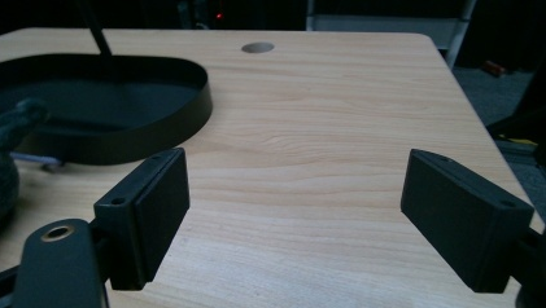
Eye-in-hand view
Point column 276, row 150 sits 228 millimetres from the camera.
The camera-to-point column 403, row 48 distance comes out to 391 millimetres.
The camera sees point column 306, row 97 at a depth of 294 millimetres.
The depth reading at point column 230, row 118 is 270 millimetres.
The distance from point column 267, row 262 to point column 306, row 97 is 188 millimetres.
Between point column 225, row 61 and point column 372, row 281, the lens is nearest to point column 372, row 281.
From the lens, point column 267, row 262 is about 152 millimetres away.
